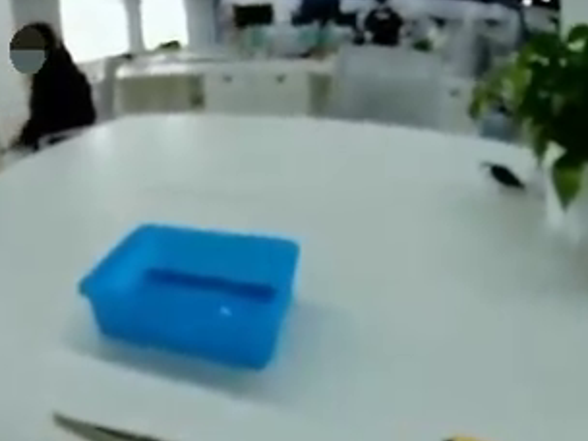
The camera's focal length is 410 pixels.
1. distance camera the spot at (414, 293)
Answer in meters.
0.412 m.
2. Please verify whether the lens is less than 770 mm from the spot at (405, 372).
yes
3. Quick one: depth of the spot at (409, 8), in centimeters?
Looks like 469.5 cm.
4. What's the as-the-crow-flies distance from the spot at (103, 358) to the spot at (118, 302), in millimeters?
Estimated: 52 mm.
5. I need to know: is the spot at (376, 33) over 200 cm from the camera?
yes
